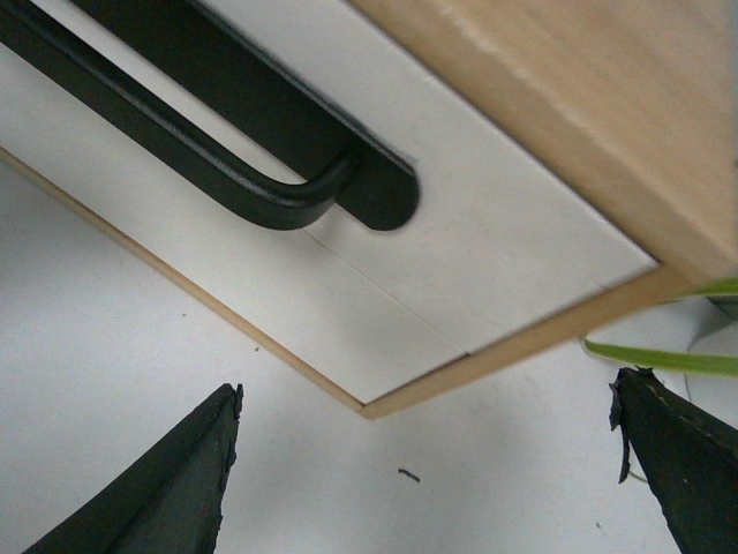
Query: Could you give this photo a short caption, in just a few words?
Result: Gripper near a wood-trimmed box
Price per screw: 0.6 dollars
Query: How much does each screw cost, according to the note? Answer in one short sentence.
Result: Each screw costs 0.6 dollars.
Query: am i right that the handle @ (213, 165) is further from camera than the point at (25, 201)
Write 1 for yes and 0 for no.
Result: 0
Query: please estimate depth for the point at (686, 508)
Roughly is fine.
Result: 82 mm.
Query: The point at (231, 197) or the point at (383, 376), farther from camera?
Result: The point at (383, 376).
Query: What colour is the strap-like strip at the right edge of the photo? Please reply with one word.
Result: Green
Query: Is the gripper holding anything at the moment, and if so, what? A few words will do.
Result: Nothing, its jaws are empty
